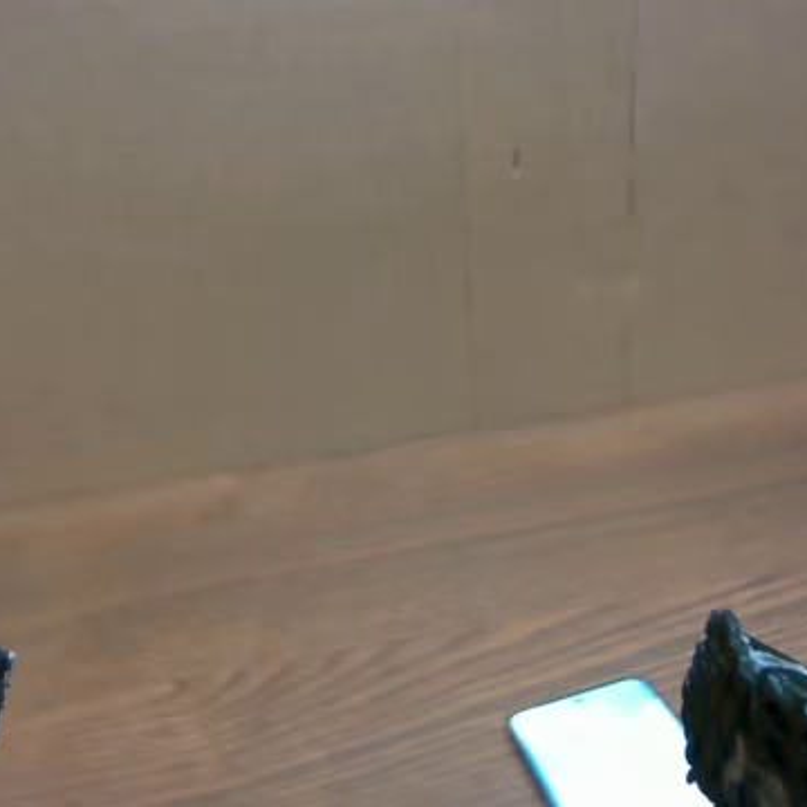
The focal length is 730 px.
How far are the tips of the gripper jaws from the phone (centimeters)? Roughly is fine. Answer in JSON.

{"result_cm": 30}

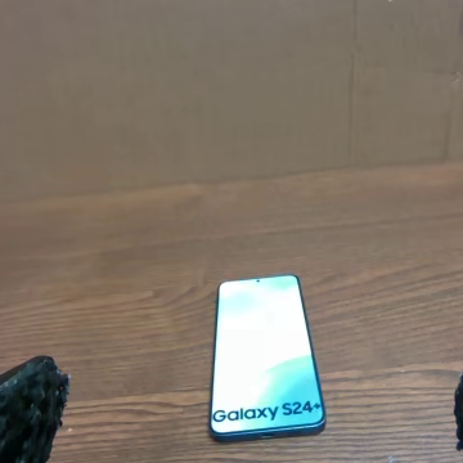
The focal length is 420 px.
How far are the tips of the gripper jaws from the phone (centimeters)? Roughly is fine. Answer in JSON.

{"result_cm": 20}

